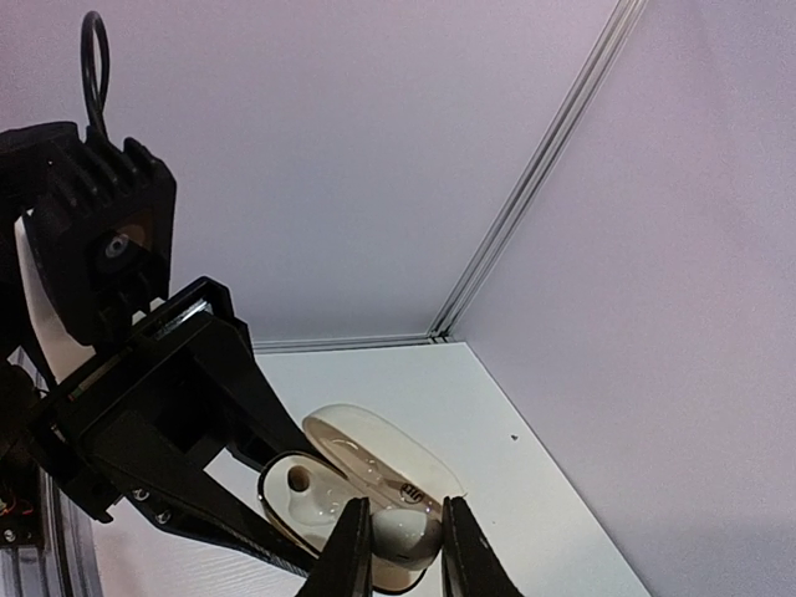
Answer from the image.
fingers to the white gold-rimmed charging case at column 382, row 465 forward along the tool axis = 0.016 m
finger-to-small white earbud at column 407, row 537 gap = 0.011 m
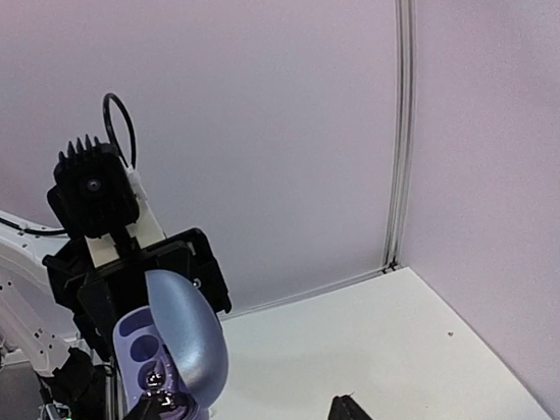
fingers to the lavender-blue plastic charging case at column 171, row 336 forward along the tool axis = 0.023 m
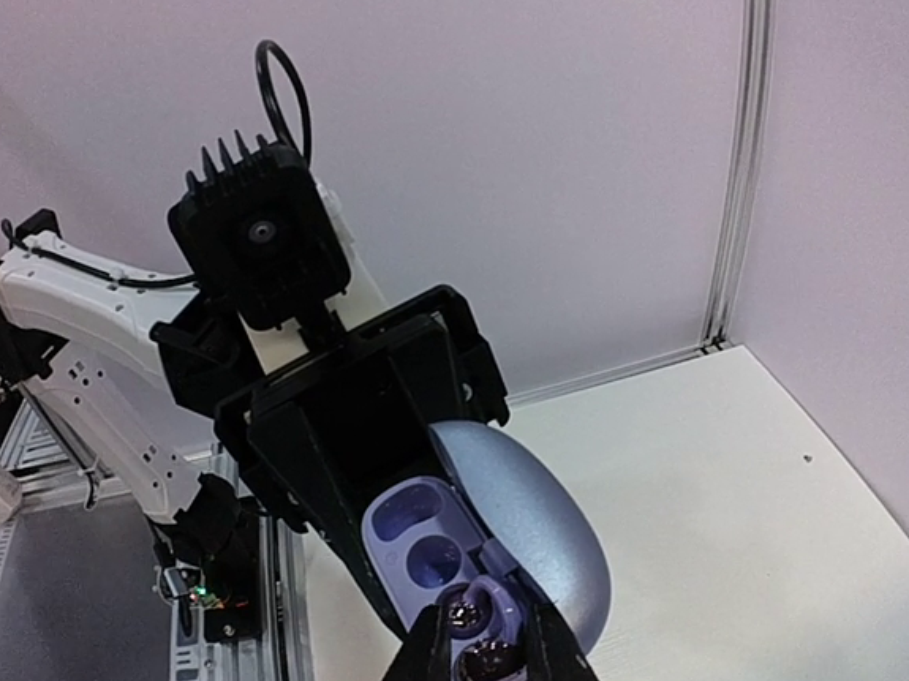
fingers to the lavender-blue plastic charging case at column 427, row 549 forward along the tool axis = 0.026 m
